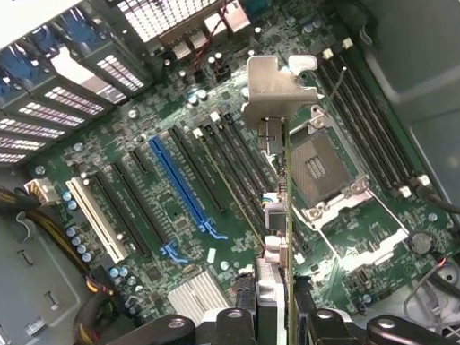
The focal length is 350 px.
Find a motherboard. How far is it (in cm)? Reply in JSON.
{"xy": [165, 184], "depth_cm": 32.9}
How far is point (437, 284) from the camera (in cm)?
35.3
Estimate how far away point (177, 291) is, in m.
0.33
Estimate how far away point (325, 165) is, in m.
0.33
